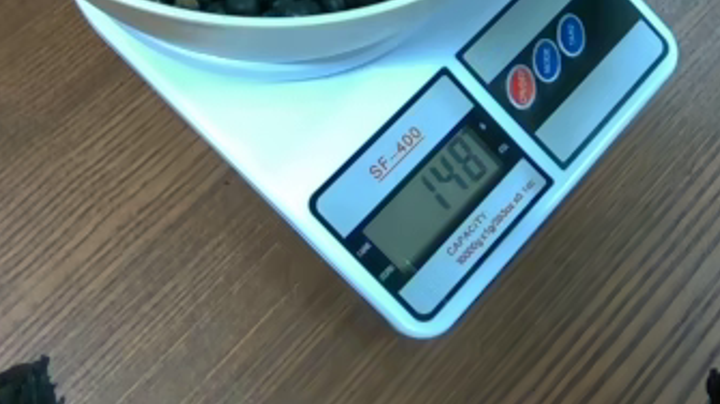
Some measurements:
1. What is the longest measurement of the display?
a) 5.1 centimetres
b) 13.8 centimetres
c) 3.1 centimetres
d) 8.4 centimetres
a
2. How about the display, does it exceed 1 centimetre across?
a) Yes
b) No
a
